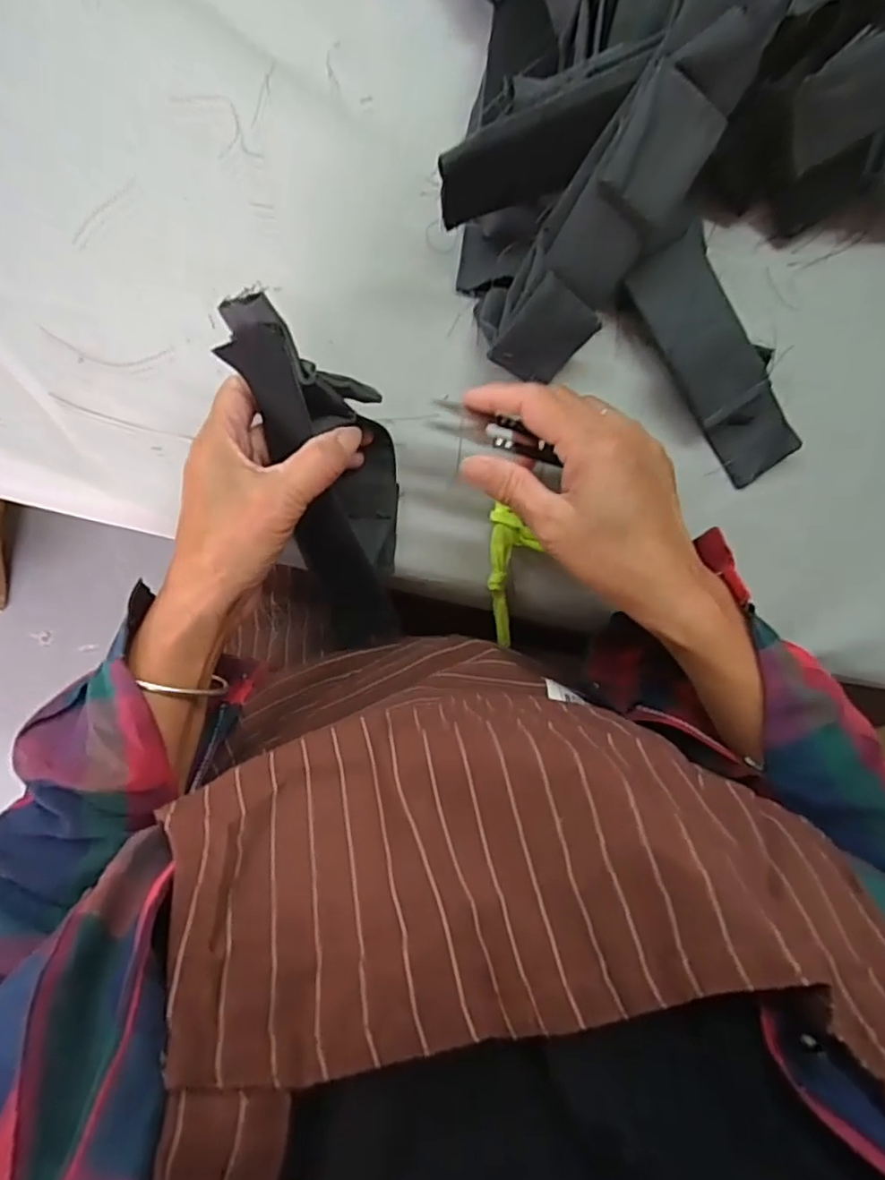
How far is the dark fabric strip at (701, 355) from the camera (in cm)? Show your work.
Edges: (657, 252), (778, 464)
True span ~ 14.1 cm
Span in pixels = sqrt((778 - 657)**2 + (464 - 252)**2) = 244 px
Focal length ~ 630 px
Depth = focal length * true span / span in pixels = 630 * 14.1 / 244 = 36.4 cm
